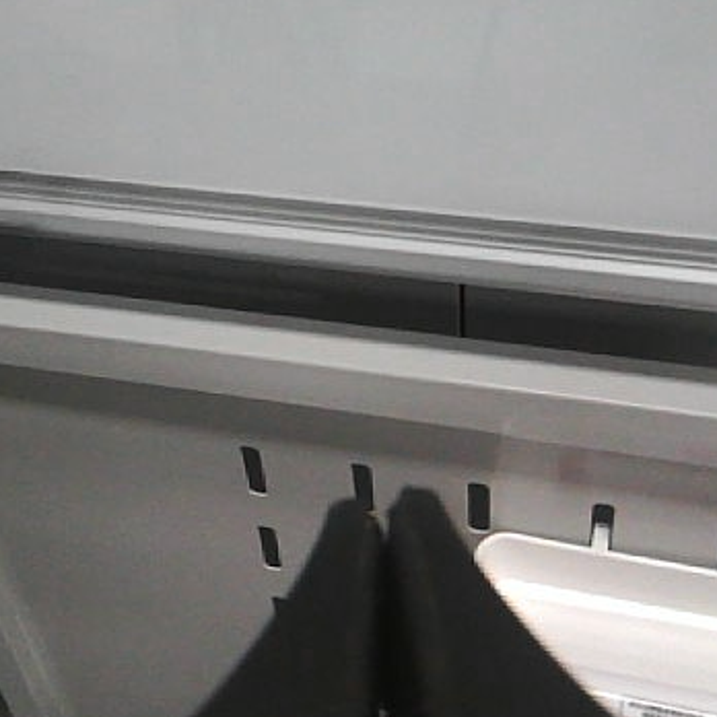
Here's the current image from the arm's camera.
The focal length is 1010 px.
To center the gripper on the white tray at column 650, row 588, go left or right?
right

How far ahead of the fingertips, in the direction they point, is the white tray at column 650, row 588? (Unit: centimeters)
17.5 cm

